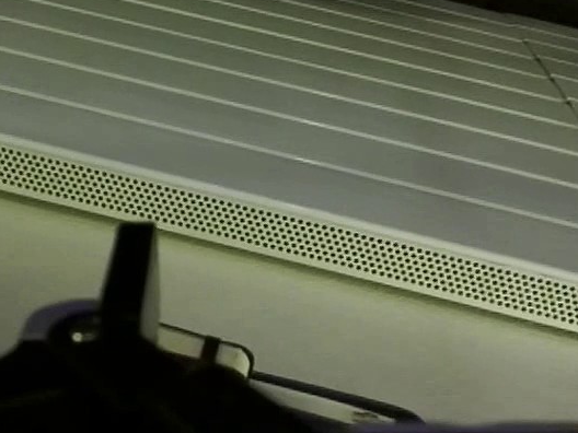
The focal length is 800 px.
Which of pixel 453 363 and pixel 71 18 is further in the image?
pixel 71 18

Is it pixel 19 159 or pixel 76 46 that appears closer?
pixel 19 159

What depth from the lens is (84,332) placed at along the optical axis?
114 mm

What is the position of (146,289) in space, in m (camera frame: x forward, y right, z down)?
(0.129, -0.023, 0.012)

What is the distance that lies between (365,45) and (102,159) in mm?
437

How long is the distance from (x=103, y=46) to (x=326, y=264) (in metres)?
0.293

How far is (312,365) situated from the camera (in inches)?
19.27

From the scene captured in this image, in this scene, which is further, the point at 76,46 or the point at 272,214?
the point at 76,46

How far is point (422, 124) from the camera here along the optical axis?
677 mm

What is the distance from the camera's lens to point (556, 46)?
1051mm

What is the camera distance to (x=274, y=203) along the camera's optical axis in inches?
19.59

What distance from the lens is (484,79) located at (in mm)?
841

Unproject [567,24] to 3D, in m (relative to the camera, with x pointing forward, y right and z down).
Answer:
(1.304, 0.442, -0.308)

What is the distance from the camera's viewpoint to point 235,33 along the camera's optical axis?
78.4 cm

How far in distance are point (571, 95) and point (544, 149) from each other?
195 millimetres

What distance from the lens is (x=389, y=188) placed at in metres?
0.549

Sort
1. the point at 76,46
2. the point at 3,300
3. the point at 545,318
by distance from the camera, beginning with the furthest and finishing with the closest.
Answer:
the point at 76,46 > the point at 545,318 > the point at 3,300

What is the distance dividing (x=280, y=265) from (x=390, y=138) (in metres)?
0.163

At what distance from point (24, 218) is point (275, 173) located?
6.46 inches

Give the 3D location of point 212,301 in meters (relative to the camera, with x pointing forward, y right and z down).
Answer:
(0.509, -0.049, 0.053)

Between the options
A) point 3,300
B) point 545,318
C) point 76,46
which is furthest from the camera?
point 76,46

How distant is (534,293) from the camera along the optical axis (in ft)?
1.688

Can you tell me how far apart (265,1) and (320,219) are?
498mm
